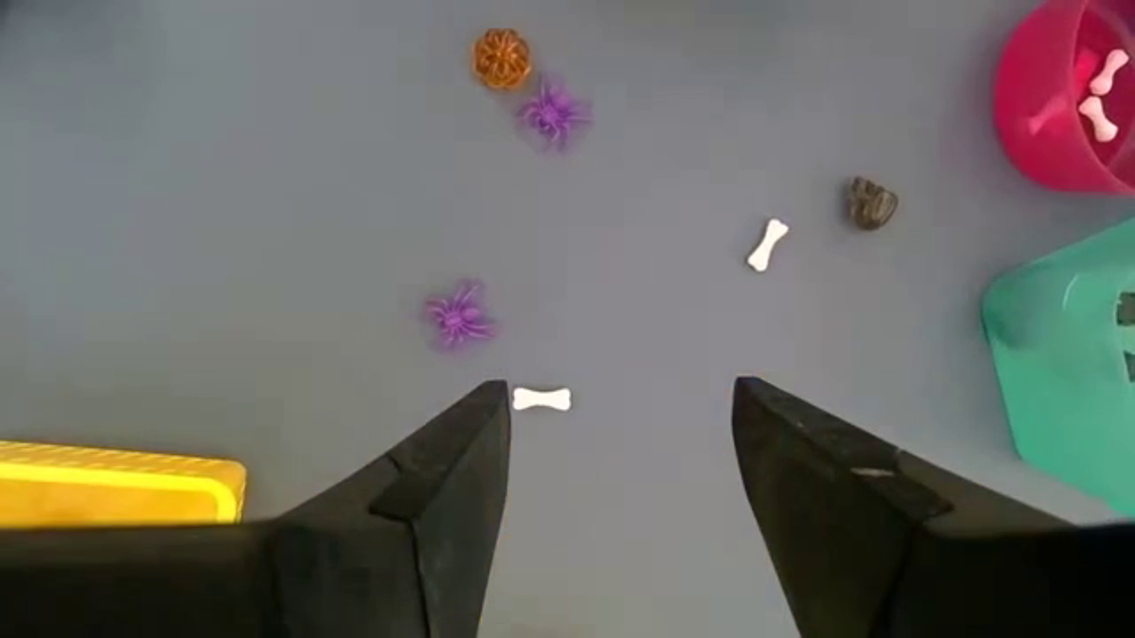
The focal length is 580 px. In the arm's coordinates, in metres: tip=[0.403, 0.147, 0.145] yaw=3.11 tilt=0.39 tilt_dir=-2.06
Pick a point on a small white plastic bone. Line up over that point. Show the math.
Small white plastic bone: at (540, 399)
Where the gripper would land: (532, 355)
Offset right in the picture ≈ 0.003 m
Offset up in the picture ≈ -0.020 m
Picture right, in the arm's axes = (cos(yaw), sin(yaw)) = (cos(3.11), sin(3.11)) = (-1.000, 0.032)
Picture up, in the arm's axes = (-sin(yaw), cos(yaw)) = (-0.032, -1.000)
Move = offset right × picture right + offset up × picture up = 0.003 × (-1.000, 0.032) + (-0.020) × (-0.032, -1.000) = (-0.002, 0.020) m
Goal = tip + move = (0.403, 0.147) + (-0.002, 0.020) = (0.401, 0.167) m
Length of the move = √((-0.002)² + 0.020²) = 0.02010 m
Lined up before the move (within 0.02 m)? 0.02010 ≥ 0.02, so no
